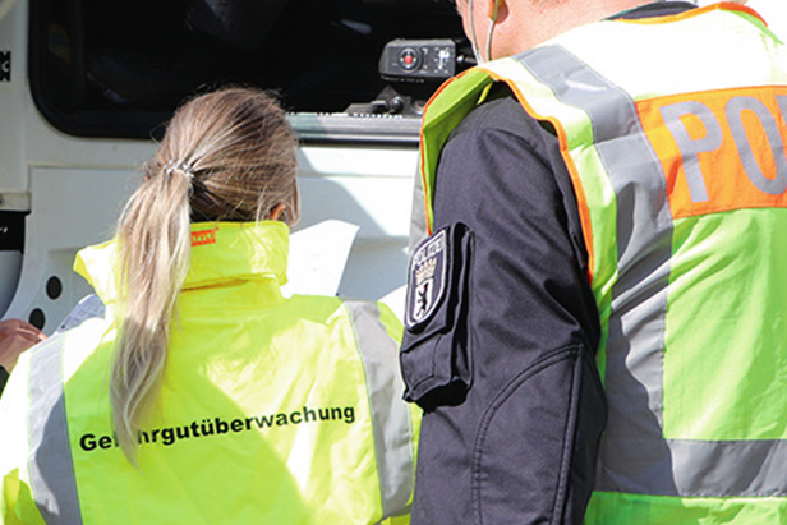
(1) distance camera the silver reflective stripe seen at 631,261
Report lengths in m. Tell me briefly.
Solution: Roughly 1.96 m from the viewpoint.
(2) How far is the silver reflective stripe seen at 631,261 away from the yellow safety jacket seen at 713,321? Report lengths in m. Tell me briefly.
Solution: ~0.11 m
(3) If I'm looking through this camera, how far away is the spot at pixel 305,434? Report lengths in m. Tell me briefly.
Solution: It's roughly 2.38 m from the lens.
